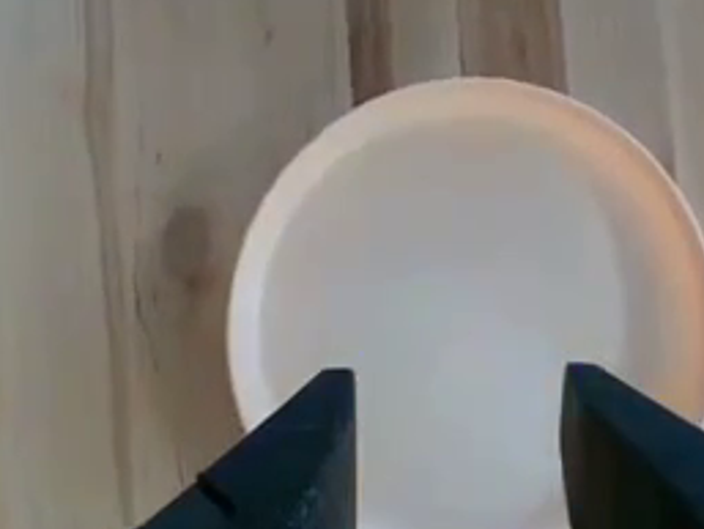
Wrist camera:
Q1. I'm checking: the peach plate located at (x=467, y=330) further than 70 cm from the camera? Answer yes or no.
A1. no

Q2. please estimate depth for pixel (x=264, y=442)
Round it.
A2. 8 cm

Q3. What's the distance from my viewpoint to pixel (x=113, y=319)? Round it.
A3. 32 cm

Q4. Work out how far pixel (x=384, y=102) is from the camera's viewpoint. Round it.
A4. 33 cm

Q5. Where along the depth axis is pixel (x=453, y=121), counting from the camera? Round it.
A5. 34 cm

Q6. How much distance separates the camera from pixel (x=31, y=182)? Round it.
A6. 32 cm

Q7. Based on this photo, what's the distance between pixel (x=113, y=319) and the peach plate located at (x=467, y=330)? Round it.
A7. 13 cm

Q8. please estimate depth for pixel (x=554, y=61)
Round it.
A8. 36 cm

